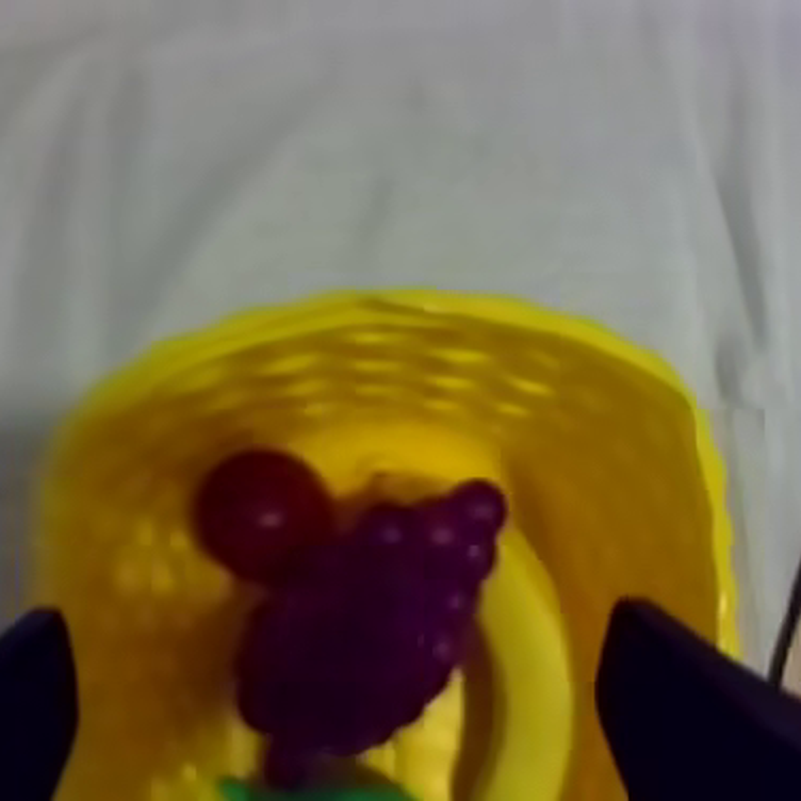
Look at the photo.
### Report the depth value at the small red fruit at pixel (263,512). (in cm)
about 28.9 centimeters

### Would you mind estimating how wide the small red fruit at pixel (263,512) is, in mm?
about 48 millimeters

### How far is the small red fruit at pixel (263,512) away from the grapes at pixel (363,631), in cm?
about 5.8 centimeters

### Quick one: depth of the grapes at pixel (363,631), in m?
about 0.258 meters

